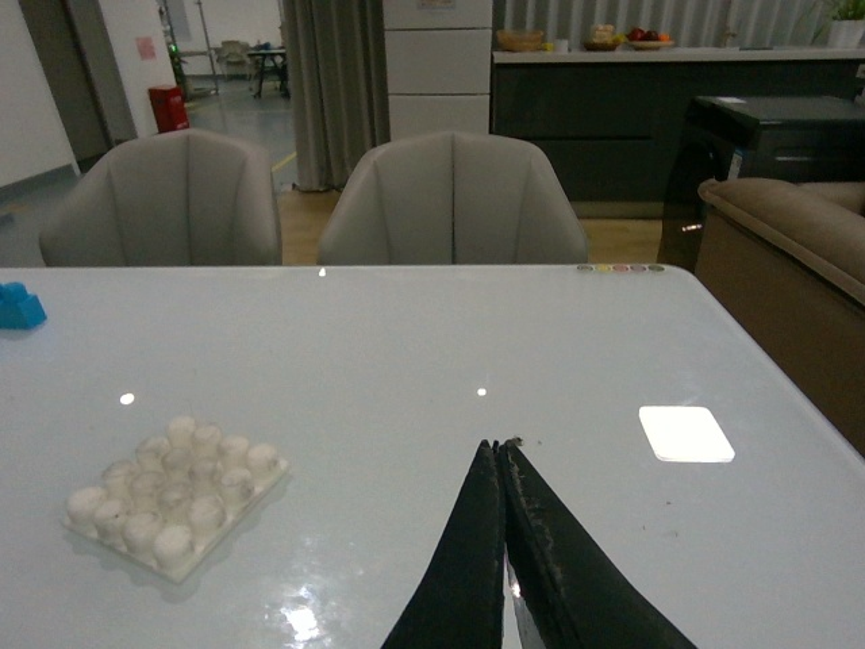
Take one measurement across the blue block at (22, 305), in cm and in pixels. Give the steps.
True size: about 5.8 cm
Edges: (22, 284), (22, 327)
Size in the image = 327 - 284 = 43 px
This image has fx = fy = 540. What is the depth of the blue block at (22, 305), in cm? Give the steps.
Depth = focal length * true size / size in the image = 540 * 5.8 / 43 = 72.8 cm
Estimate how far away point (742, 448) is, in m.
0.511
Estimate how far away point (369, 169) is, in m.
0.981
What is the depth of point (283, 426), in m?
0.543
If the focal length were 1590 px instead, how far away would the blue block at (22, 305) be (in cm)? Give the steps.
Depth = focal length * true size / size in the image = 1590 * 5.8 / 43 = 214.5 cm
